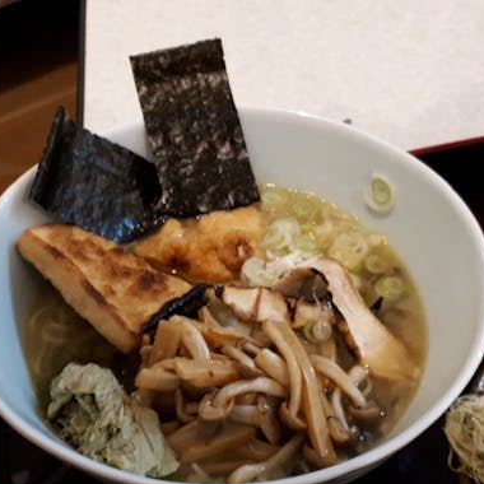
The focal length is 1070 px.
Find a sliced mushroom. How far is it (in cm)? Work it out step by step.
Pixel: (308, 387)
Endpoints: (280, 322), (333, 462)
Size in pixels = √((333 − 280)² + (462 − 322)²) = 150 px
True size ≈ 4.9 cm
Distance from the camera = focal length × true size / size in pixels = 1070 × 4.9 / 150 = 35.0 cm
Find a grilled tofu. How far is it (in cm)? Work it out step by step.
Pixel: (101, 279)
Endpoints: (23, 233), (154, 312)
Size in pixels = √((154 − 23)² + (312 − 233)²) = 153 px
True size ≈ 5.7 cm
Distance from the camera = focal length × true size / size in pixels = 1070 × 5.7 / 153 = 39.9 cm
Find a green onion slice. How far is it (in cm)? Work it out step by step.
Pixel: (380, 194)
Endpoints: (376, 173), (382, 213)
Size in pixels = √((382 − 376)² + (213 − 173)²) = 40 px
True size ≈ 1.6 cm
Distance from the camera = focal length × true size / size in pixels = 1070 × 1.6 / 40 = 42.8 cm
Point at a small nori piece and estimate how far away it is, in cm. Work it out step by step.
Pixel: (194, 130)
Endpoints: (173, 47), (214, 209)
Size in pixels = √((214 − 173)² + (209 − 47)²) = 167 px
True size ≈ 6.8 cm
Distance from the camera = focal length × true size / size in pixels = 1070 × 6.8 / 167 = 43.6 cm
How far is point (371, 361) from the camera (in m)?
0.38
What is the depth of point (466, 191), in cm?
45.6
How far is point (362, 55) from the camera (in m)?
0.54
